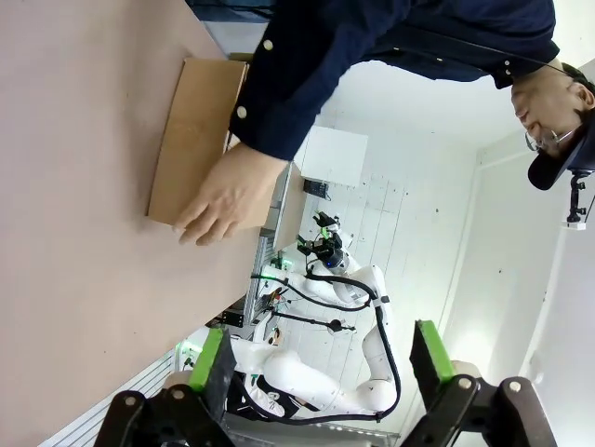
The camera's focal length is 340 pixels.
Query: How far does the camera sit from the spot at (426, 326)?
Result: 5.0 inches
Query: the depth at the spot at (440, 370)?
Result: 4.0 inches
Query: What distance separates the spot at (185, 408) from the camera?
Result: 3.5 inches
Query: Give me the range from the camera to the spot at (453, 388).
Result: 3.5 inches
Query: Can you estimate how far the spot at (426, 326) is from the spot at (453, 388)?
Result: 1.6 inches
